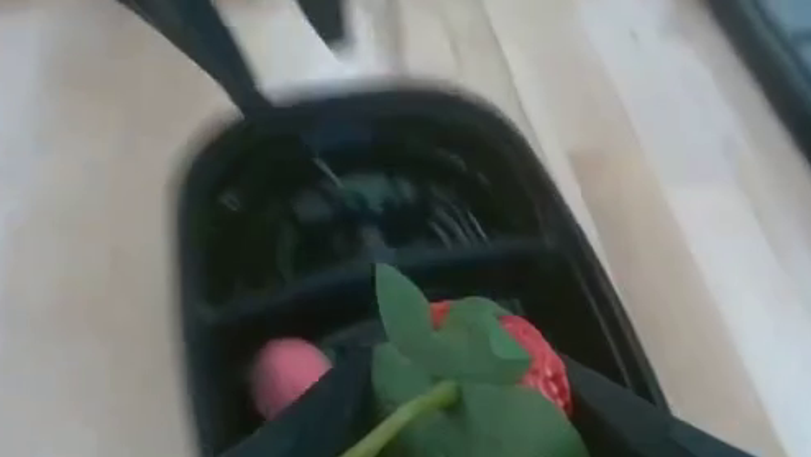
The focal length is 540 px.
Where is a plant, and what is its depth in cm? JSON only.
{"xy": [471, 433], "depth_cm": 7.8}
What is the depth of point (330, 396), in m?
0.08
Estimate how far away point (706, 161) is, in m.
0.31
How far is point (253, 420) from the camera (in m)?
0.20
